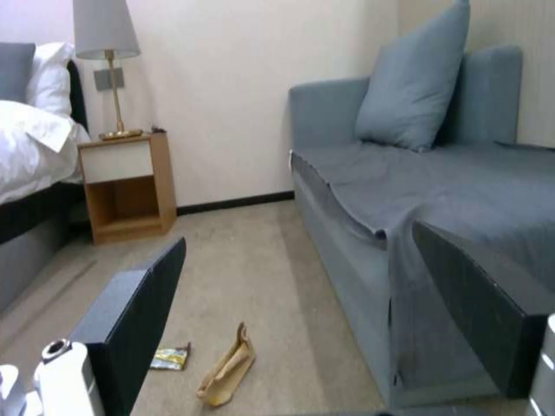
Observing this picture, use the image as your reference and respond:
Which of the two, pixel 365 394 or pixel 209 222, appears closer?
pixel 365 394

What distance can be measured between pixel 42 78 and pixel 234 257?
1331 millimetres

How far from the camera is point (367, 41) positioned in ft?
6.181

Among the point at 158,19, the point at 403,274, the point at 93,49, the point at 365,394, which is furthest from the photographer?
the point at 158,19

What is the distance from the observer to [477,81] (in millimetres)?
1087

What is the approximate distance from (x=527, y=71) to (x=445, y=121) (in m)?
0.295

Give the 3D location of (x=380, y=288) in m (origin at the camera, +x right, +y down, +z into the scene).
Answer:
(0.192, 0.117, 0.533)

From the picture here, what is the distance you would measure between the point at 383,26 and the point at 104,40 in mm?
1664

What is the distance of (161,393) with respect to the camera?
2.229 ft

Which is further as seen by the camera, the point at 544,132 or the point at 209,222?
the point at 209,222

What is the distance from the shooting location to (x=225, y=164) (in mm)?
1940

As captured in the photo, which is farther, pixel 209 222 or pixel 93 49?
pixel 209 222

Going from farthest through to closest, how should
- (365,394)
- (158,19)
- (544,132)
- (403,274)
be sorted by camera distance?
(158,19), (544,132), (365,394), (403,274)

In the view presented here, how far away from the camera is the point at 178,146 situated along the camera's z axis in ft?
6.203

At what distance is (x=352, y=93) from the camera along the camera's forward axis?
5.735ft

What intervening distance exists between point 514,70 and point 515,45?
0.087 meters

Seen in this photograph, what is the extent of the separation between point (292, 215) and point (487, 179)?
112.5 centimetres

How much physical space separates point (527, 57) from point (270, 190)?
1.403 m

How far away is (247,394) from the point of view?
65.5 centimetres

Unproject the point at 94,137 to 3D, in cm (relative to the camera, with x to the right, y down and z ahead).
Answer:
(-118.2, -33.0, 182.3)

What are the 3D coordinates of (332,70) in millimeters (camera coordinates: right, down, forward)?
(367, -677, 1895)

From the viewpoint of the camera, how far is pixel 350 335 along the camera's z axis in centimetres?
78.9

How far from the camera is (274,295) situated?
1000 mm
